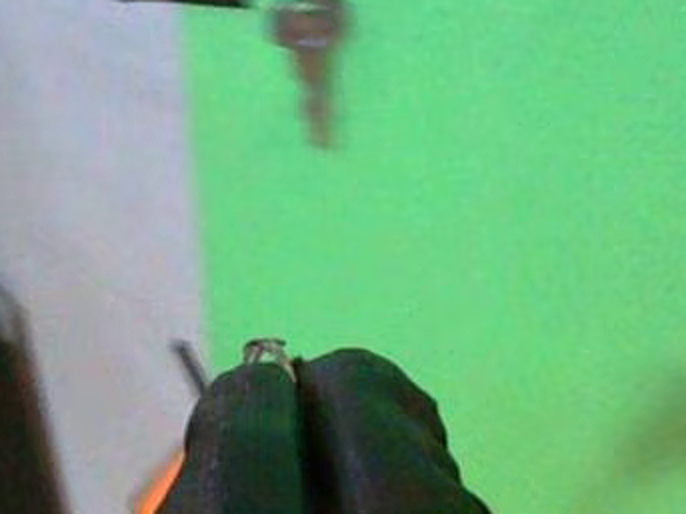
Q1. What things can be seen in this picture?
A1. Dark gripper fingers, a green surface, a pale strip, a blurry brownish object, a bit of orange

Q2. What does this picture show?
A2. It shows a close, blurry view of dark gripper fingers over a bright green surface, with a brownish tapered object near the top.

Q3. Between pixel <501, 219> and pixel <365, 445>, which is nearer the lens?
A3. pixel <365, 445>

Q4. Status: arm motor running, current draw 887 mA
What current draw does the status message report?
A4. The reported current draw is 887 mA.

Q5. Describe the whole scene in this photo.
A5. A bright green surface fills most of the view, with a pale greyish strip along the left side. Dark, rounded gripper fingers reach in from the bottom, with a small shiny metallic-looking thing at their tip and a bit of orange beside them. A blurry brownish object that narrows towards its lower end sits near the top.

